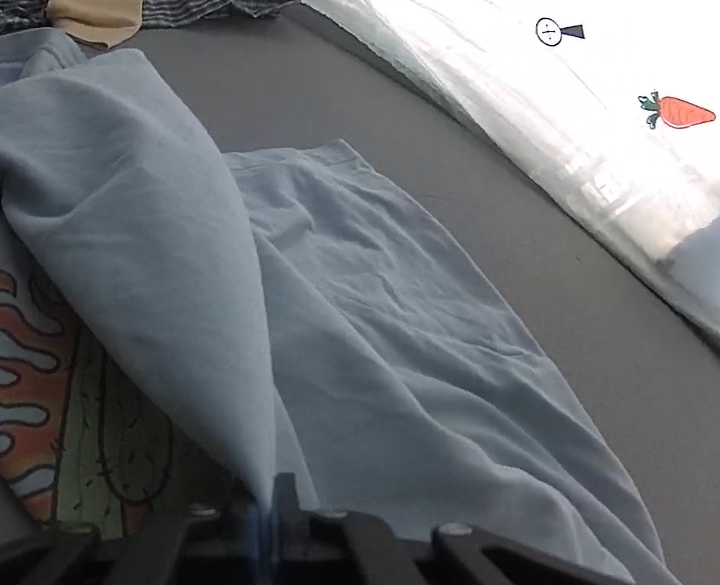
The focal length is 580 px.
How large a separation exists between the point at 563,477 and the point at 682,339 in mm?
288

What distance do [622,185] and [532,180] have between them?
0.092m

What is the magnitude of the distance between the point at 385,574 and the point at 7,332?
18.7 cm

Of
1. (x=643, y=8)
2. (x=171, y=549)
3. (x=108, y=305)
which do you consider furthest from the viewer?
(x=643, y=8)

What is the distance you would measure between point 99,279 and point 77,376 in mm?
62

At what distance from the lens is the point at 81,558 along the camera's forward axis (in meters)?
0.071

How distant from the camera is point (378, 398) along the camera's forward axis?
19.9 cm

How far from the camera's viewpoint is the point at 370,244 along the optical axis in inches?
13.13

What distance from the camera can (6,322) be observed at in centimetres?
19.6

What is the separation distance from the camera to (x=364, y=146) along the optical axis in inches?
17.98

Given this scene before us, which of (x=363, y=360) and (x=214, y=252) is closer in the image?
(x=214, y=252)

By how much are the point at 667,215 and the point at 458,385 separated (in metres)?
0.346

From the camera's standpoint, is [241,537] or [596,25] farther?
[596,25]

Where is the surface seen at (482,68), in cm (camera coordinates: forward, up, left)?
(56.3, 23.3, -13.3)

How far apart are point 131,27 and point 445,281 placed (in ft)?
1.220

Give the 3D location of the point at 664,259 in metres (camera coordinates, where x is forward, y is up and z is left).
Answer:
(0.512, 0.038, -0.302)

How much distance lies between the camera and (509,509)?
0.594 feet

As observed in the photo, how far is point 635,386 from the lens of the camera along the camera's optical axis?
1.244 feet

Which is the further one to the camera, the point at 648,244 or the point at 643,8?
the point at 648,244

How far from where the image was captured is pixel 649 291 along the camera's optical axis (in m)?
0.507

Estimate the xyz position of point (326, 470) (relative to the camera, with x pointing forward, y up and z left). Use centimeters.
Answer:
(18.9, -6.0, 1.0)

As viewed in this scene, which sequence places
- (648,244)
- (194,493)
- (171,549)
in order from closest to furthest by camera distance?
1. (171,549)
2. (194,493)
3. (648,244)

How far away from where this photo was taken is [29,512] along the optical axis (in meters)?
0.164
